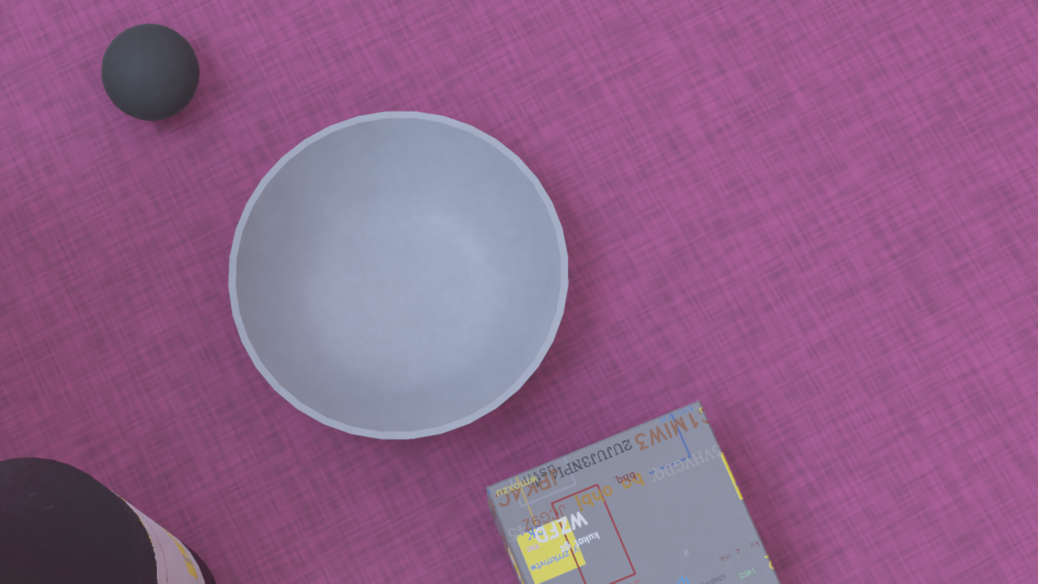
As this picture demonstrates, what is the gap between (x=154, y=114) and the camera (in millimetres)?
847

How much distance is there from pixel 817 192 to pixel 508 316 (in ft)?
0.49

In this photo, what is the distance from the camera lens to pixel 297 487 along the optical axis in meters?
0.83

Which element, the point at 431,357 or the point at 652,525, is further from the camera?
the point at 431,357

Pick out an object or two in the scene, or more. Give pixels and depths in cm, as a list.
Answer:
- bowl (398,275): 84.9 cm

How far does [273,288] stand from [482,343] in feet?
0.30

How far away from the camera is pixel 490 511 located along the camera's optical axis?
826mm

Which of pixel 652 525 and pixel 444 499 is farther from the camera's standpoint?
pixel 444 499

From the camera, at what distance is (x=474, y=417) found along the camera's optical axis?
794 millimetres

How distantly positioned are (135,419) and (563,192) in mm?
213

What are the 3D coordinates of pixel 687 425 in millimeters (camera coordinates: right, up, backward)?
(68, -54, -779)

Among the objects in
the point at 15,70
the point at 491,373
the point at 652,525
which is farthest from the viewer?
the point at 15,70

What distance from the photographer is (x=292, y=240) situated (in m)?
0.84

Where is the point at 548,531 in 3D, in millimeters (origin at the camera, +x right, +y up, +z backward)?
(12, -95, -769)

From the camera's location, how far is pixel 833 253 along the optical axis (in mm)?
856

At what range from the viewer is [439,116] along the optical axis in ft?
2.71

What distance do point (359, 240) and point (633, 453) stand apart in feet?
0.54

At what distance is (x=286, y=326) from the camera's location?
83.1 cm
